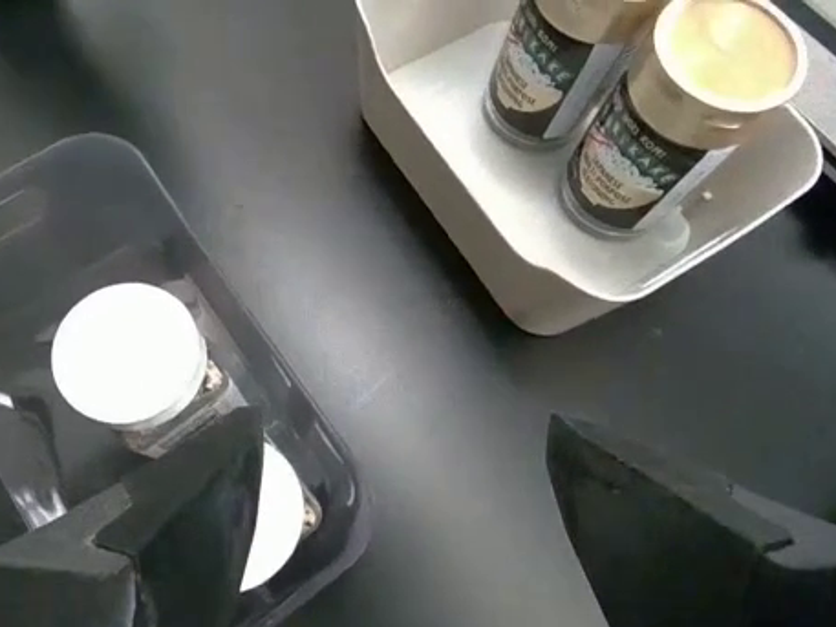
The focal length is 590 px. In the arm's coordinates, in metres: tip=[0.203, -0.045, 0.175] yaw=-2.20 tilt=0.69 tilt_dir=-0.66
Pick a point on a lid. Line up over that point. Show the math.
Lid: pixel (128, 340)
Going straight down, the gripper lands at: (365, 491)
Error right in the image ≈ -0.079 m
Error up in the image ≈ 0.039 m
Image right, in the arm's axes = (cos(yaw), sin(yaw)) = (cos(-2.20), sin(-2.20)) = (-0.589, -0.808)
Image up, in the arm's axes = (-sin(yaw), cos(yaw)) = (0.808, -0.589)
Move = error right * image right + error up * image up = -0.079 * (-0.589, -0.808) + 0.039 * (0.808, -0.589) = (0.078, 0.041) m
Goal = tip + move = (0.203, -0.045) + (0.078, 0.041) = (0.281, -0.004) m
Distance to move = sqrt(0.078^2 + 0.041^2) = 0.088 m
Already lined up (within 0.02 m)? 0.088 >= 0.02, so no
